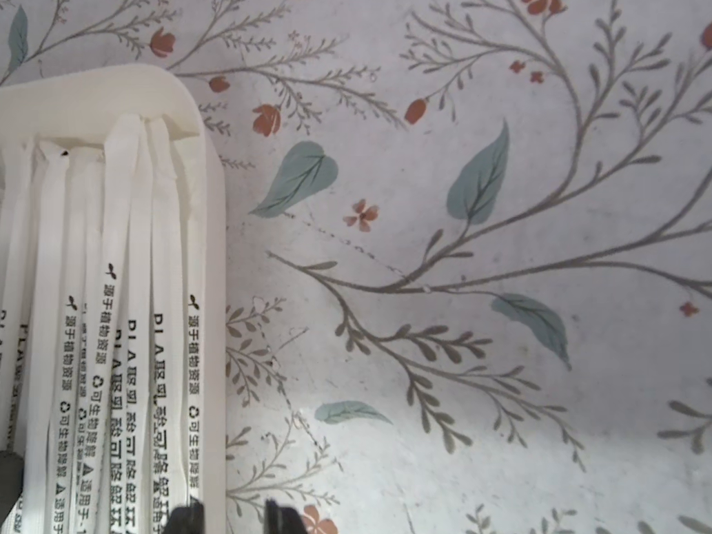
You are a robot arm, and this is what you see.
**Question:** How much distance separates the camera from the point at column 577, row 419, in centimetres?
**Answer:** roughly 16.4 cm

**Question:** What's the range from the camera to the point at column 211, row 448, in centimetres?
**Answer:** roughly 15.8 cm

**Question:** how about the point at column 469, row 366, is it farther than 8 cm from the camera
Answer yes or no.
**Answer:** yes

**Question:** Where along the depth axis is the point at column 453, row 94, counting from the camera, in centimetres?
**Answer:** roughly 17.3 cm

**Question:** What's the range from the camera to the point at column 374, row 339, in centimetres?
**Answer:** roughly 16.7 cm

**Question:** Tell me the distance between the point at column 291, row 128 and the point at column 577, row 419. In centimetres, please.
**Answer:** roughly 12.9 cm

**Question:** What's the range from the camera to the point at column 365, row 241, in centimetres?
**Answer:** roughly 17.0 cm

